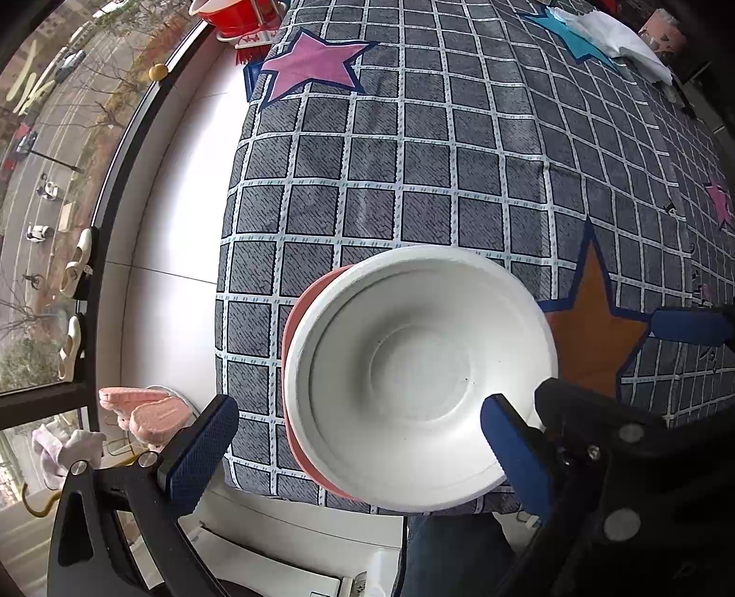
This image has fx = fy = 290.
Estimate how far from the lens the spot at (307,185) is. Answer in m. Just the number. 0.222
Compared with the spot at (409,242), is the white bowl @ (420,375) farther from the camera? Nope.
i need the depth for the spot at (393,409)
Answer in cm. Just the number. 18.2
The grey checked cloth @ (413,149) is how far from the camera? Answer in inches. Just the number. 8.7
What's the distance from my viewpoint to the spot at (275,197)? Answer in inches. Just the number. 8.7
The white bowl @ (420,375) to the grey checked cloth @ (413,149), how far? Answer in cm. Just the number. 18.1
